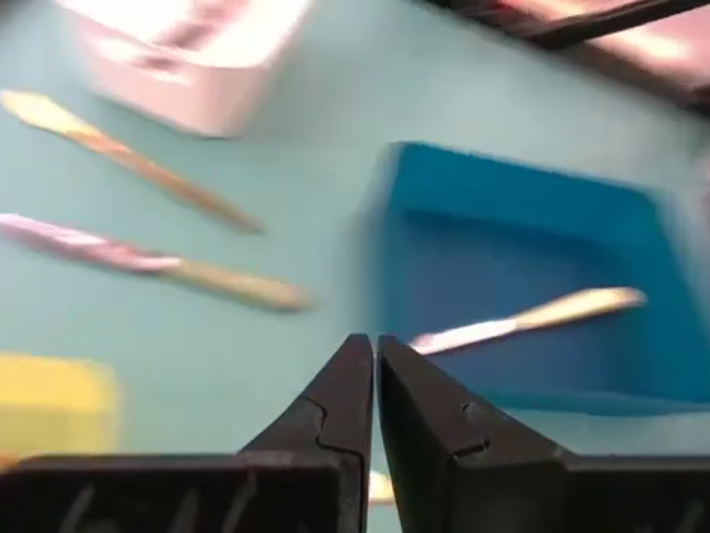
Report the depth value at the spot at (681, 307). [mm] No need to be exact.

393 mm

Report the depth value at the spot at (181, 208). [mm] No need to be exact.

358 mm

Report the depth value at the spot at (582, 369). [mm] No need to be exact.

391 mm

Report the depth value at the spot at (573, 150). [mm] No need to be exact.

527 mm

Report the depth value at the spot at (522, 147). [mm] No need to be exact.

506 mm

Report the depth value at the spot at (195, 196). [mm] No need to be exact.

365 mm

